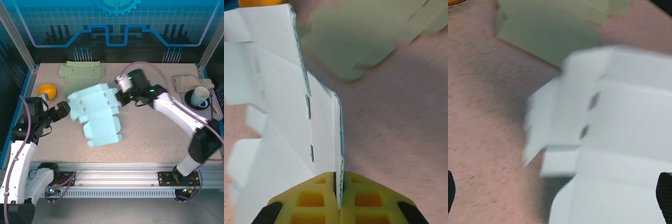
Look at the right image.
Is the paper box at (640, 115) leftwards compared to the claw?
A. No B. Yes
A.
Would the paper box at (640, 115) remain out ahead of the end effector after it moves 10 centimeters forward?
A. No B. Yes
B.
